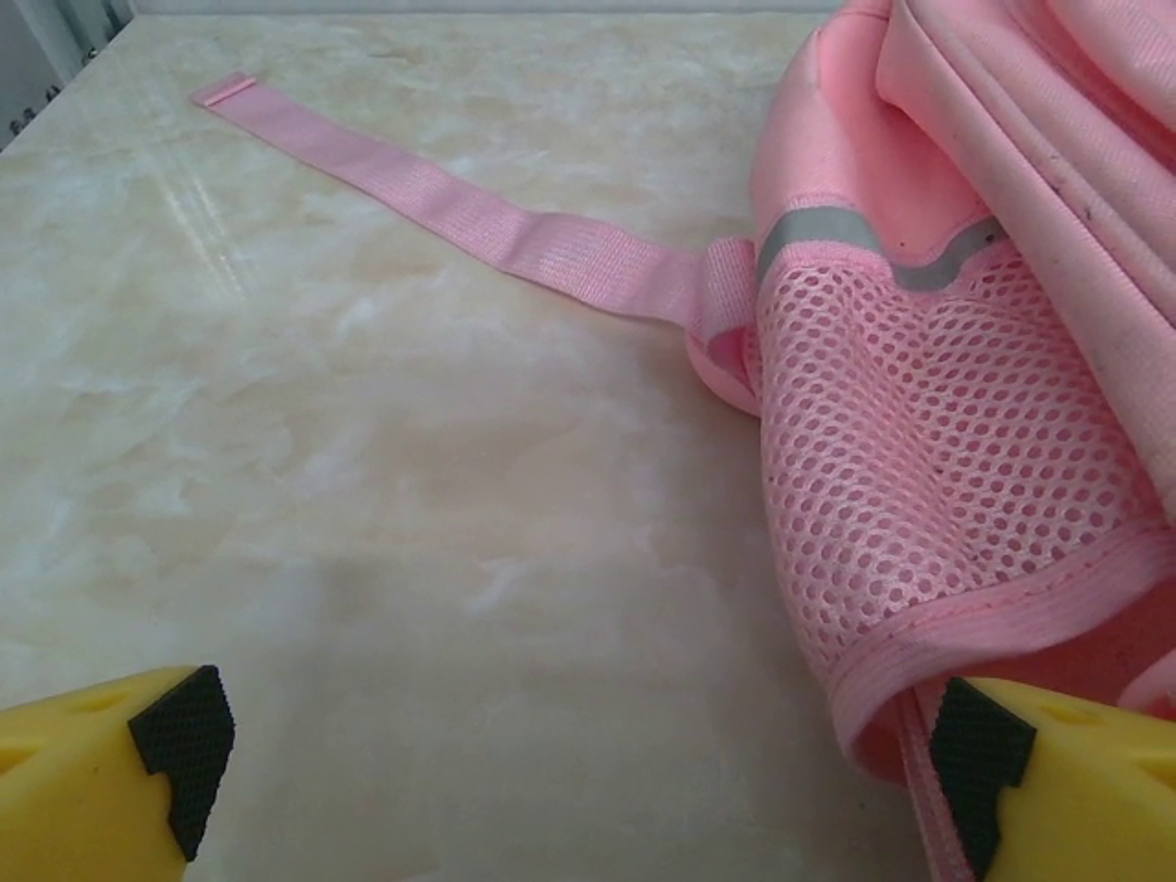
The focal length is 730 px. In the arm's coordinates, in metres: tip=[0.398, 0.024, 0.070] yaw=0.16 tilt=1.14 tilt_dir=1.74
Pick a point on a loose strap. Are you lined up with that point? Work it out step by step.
Loose strap: pixel (462, 210)
Spot straight below the gripper: (582, 815)
Offset right in the picture: about -0.045 m
Offset up in the picture: about 0.195 m
Picture right, in the arm's axes = (cos(yaw), sin(yaw)) = (cos(0.16), sin(0.16)) = (0.987, 0.159)
Picture up, in the arm's axes = (-sin(yaw), cos(yaw)) = (-0.159, 0.987)
Move = offset right * picture right + offset up * picture up = -0.045 * (0.987, 0.159) + 0.195 * (-0.159, 0.987) = (-0.075, 0.185) m
Goal = tip + move = (0.398, 0.024) + (-0.075, 0.185) = (0.323, 0.209) m
Length of the move = sqrt((-0.075)^2 + 0.185^2) = 0.200 m
Lined up (within 0.02 m)? 0.200 >= 0.02, so no
